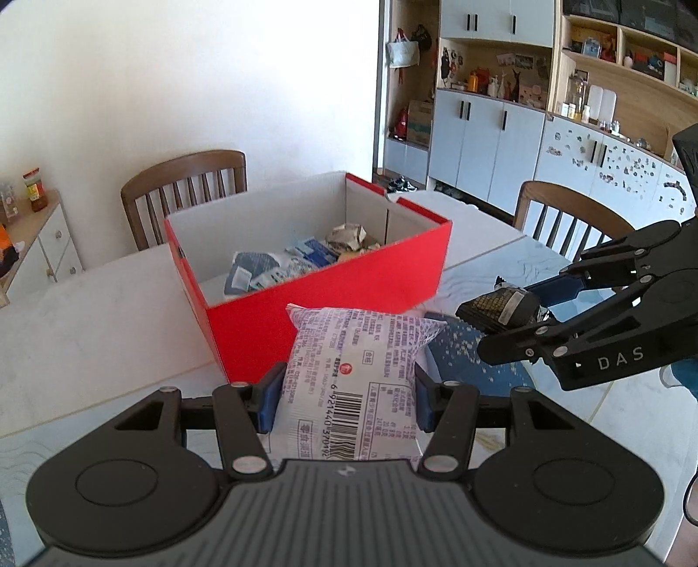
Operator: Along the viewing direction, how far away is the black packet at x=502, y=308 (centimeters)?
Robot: 17.4 cm
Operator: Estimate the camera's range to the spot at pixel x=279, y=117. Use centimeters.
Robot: 108.0 cm
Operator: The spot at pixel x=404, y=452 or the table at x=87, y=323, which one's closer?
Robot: the spot at pixel x=404, y=452
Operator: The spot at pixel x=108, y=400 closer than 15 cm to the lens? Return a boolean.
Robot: false
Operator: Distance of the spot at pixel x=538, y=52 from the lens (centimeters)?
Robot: 152.4 cm
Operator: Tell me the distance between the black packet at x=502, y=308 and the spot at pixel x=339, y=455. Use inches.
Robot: 5.0 in
